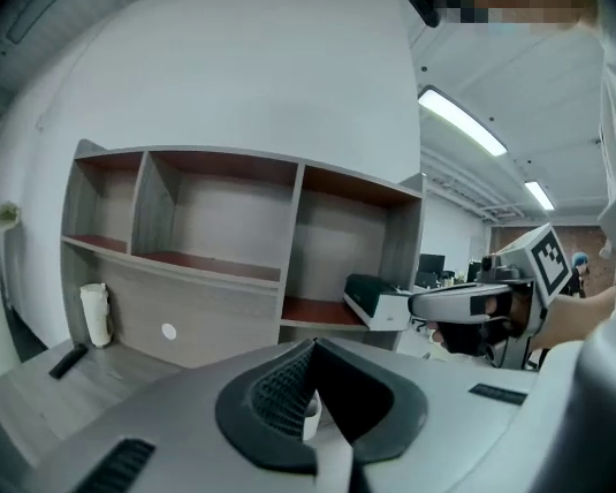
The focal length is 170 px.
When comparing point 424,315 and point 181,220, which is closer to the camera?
point 424,315

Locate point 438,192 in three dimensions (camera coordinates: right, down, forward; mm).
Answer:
(2925, -1244, 3321)

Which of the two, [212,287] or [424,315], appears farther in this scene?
[212,287]

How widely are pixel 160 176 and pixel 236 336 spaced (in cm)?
42.1

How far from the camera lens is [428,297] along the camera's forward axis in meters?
0.159

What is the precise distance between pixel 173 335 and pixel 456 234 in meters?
5.328

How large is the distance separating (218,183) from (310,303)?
364mm

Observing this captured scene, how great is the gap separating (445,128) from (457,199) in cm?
226.3

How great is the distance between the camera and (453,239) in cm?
363.5

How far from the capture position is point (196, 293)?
1.264ft

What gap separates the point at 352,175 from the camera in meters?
0.294

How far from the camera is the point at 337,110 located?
0.425 m

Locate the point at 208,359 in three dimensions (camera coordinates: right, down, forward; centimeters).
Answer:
(-27.9, 31.4, 39.2)

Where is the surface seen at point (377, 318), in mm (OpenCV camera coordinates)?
(122, 126, 279)

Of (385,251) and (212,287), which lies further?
(385,251)

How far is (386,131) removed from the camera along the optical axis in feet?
1.465

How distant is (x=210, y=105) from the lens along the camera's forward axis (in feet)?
1.239

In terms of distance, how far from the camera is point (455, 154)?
234.4 cm

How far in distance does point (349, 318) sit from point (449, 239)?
4761 millimetres

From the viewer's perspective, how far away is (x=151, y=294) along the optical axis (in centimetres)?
37.2

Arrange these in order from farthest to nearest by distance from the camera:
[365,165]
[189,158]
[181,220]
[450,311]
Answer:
[365,165] → [181,220] → [189,158] → [450,311]

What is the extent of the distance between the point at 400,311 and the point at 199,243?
0.463 metres

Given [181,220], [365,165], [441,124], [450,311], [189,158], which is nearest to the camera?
[450,311]
